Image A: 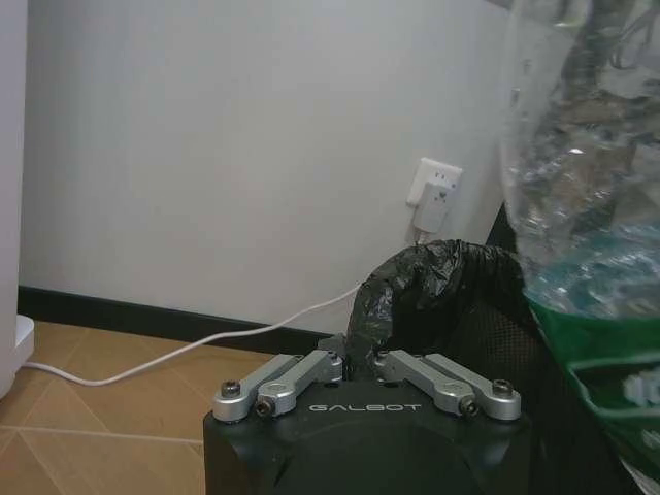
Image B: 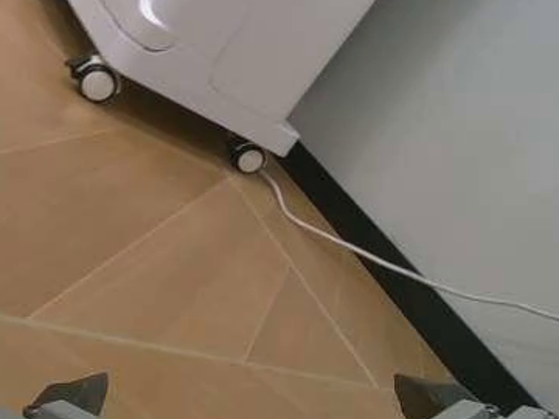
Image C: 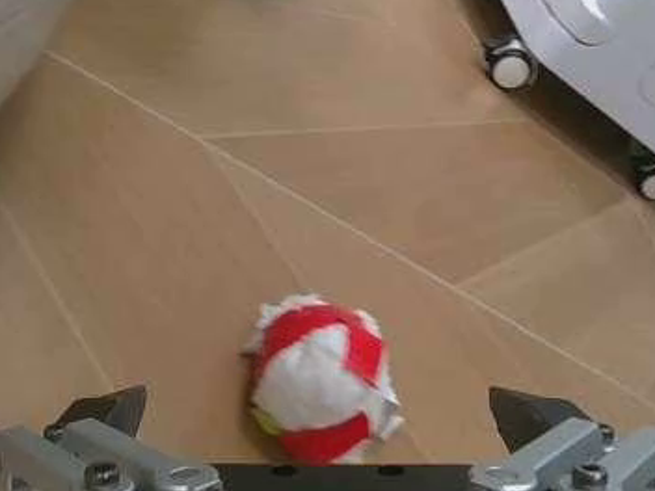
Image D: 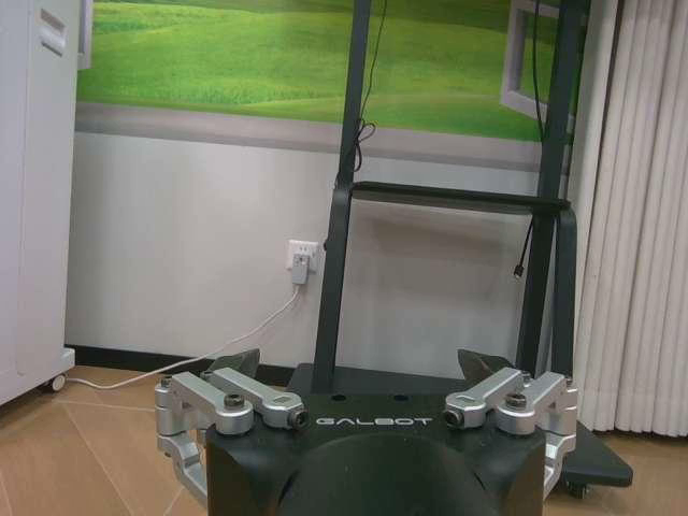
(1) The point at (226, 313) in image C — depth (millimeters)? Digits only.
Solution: 333
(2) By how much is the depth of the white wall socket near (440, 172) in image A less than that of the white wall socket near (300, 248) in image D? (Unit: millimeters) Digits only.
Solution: 497
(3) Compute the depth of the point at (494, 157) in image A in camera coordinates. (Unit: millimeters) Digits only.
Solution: 725
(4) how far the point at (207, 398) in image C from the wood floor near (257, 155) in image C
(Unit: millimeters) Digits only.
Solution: 187
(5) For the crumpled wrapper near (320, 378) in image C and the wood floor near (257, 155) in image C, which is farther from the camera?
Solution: wood floor
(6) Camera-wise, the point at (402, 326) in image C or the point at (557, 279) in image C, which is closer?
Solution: point at (402, 326) in image C
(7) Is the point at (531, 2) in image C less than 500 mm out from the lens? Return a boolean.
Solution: False
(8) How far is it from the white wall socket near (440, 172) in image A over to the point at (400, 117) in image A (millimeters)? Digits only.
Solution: 122
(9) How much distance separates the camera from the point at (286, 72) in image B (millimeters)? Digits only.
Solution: 882
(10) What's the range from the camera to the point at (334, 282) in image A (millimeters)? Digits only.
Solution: 769
